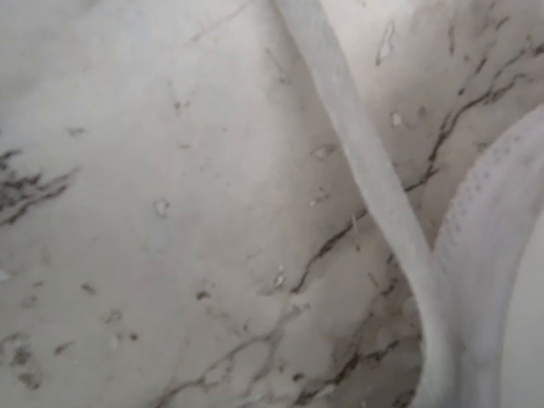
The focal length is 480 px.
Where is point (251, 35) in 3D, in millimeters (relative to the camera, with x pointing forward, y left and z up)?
(90, 3, 30)

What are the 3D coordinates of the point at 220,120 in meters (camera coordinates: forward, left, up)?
(0.092, 0.009, 0.015)

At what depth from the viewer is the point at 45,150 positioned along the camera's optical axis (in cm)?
9.2

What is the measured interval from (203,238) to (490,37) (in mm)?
69

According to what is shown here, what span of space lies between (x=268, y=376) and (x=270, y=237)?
0.027m

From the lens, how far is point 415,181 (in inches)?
3.73

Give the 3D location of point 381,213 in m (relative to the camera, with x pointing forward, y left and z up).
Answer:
(0.093, -0.022, -0.002)

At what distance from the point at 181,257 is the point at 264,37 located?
42 mm

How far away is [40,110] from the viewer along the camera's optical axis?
0.091 meters

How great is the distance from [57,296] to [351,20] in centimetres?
7.3

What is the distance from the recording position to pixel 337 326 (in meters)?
0.098

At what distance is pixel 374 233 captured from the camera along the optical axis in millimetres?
96

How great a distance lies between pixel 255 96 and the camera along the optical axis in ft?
0.301

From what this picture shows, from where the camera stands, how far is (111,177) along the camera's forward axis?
9.3 centimetres

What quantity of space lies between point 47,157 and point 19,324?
0.029 meters

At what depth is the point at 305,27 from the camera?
9.0cm

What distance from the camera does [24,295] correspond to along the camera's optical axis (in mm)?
95
